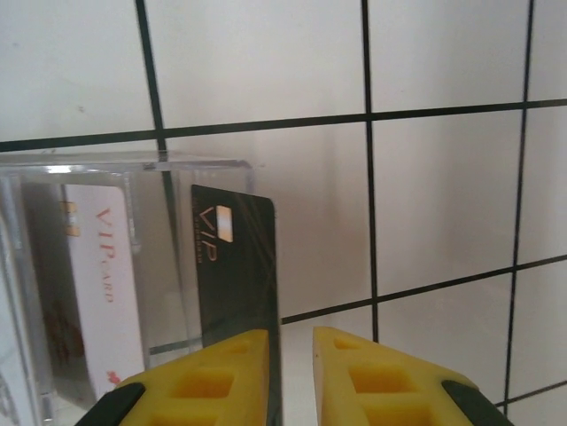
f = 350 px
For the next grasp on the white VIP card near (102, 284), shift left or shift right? left
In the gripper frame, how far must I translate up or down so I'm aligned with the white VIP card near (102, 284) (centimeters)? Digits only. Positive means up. 0.4
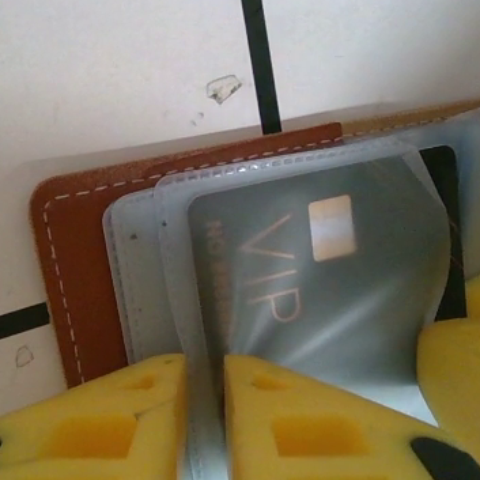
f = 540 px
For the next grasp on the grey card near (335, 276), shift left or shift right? right
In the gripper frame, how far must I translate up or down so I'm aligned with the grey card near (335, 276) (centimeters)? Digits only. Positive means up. 1.4
